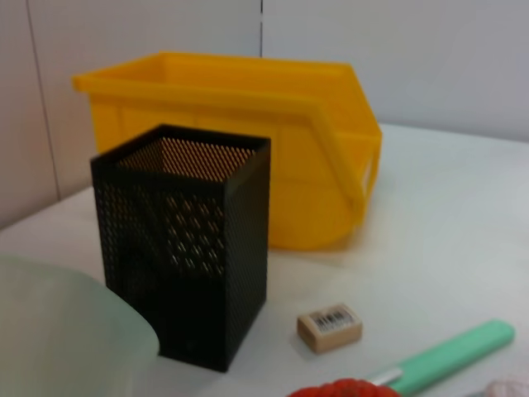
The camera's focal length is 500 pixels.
The real width of the trash can is roughly 9.6 cm.
In this image, the depth of the trash can is roughly 28.6 cm.
